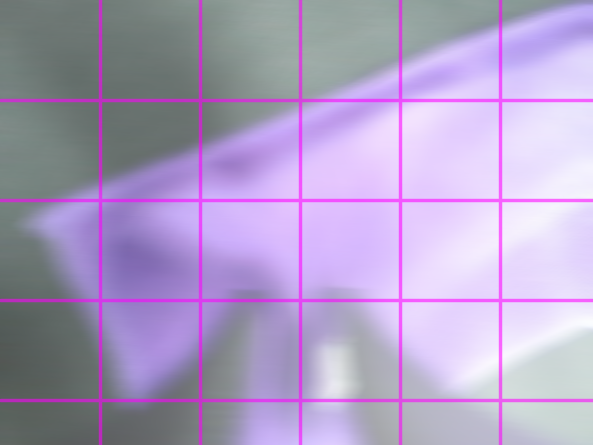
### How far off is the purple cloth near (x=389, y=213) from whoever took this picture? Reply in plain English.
174 mm from the camera.

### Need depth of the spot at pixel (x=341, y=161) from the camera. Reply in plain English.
167 mm or so.

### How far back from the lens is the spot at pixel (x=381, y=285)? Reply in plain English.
174 mm, roughly.

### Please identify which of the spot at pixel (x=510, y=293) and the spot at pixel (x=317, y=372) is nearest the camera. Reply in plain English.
Pretty sure it's the spot at pixel (x=317, y=372).

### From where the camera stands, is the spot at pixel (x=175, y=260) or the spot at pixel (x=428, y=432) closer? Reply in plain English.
I'd say the spot at pixel (x=428, y=432).

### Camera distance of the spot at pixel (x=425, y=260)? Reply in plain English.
The spot at pixel (x=425, y=260) sits about 179 mm away.

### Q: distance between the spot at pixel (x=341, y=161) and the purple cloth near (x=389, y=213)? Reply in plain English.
About 28 mm.

